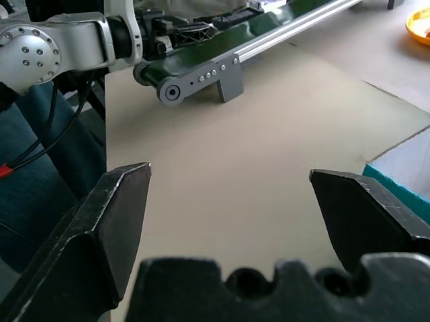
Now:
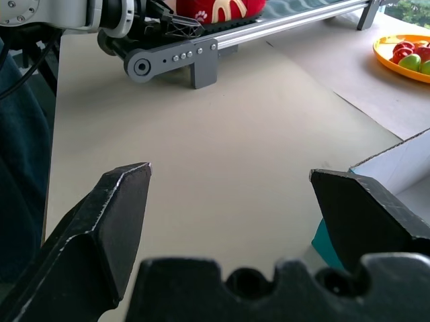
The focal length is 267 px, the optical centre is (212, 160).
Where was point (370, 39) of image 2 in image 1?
[403, 16]
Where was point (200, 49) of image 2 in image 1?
[223, 66]
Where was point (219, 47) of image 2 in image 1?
[241, 60]
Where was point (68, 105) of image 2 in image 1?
[116, 135]
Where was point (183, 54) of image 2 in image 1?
[208, 73]
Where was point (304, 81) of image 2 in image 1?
[332, 76]
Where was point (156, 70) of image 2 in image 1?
[185, 92]
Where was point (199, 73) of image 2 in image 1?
[226, 87]
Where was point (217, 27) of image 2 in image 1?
[237, 42]
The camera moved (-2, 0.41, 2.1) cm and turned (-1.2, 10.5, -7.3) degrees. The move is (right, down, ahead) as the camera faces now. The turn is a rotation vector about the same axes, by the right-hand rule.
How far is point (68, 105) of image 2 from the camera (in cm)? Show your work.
Match in image 1: (116, 135)
Lens distortion: small
Corrected for the turn = (116, 135) rotated by (1.2, -10.5, 7.3) degrees = (61, 110)
Disparity in x = 61 − 68 = -7 px, too small to triangulate
Estimated depth ≈ 36.0 cm
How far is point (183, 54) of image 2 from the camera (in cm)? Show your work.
Match in image 1: (208, 73)
Lens distortion: small
Corrected for the turn = (208, 73) rotated by (1.2, -10.5, 7.3) degrees = (170, 62)
Disparity in x = 170 − 183 = -13 px
Pixels from centre = 170 − 212 = -42 px
Depth = (focal length × move right − pixels from centre × move ahead) ÷ disparity = (267 × (-2) − (-42) × 2.1) ÷ (-13) = (-534 − (-88.2)) ÷ (-13) = -445.8 ÷ (-13) = 34.3 cm
